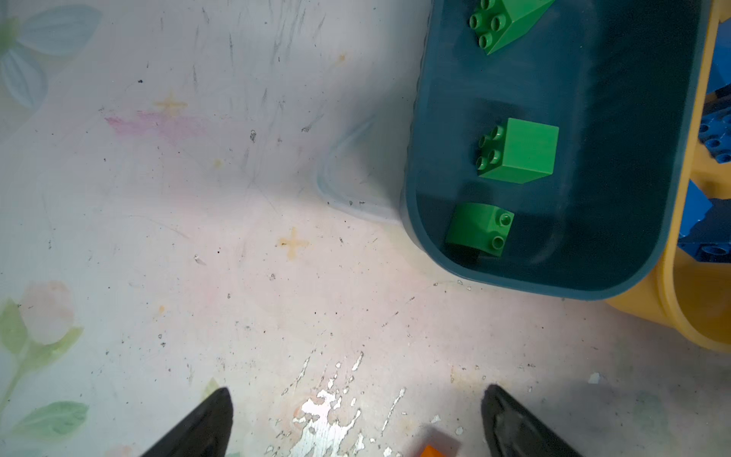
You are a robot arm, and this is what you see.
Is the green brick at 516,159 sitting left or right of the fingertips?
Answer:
Looks like right.
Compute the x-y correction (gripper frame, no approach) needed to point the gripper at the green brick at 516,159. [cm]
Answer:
You'd move 11.5 cm right and 5.8 cm up.
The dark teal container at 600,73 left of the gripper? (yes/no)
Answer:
no
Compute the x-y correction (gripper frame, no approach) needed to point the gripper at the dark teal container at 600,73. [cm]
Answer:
Shift 19.9 cm right and 11.2 cm up.
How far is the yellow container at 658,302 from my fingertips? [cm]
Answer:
Roughly 20.5 cm.
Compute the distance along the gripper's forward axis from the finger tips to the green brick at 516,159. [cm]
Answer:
12.5 cm forward.
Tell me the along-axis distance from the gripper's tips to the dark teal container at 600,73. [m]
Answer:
Approx. 0.179 m.
